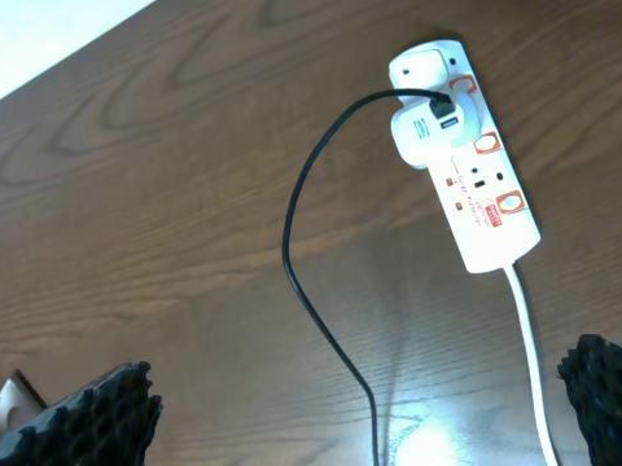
Of the point at 138,130 and the point at 538,171, nearest the camera position is the point at 538,171.
The photo places the point at 369,214 at a depth of 0.407 m.
From where the picture was taken, the point at 226,113 is about 0.472 m away.
Between the point at 456,123 and the point at 336,97, the object deeper in the scene is the point at 336,97.
In this image, the depth of the point at 432,43 is roughly 0.361 m.
Going straight from the point at 138,130 to the point at 226,113 covers 0.123 m.
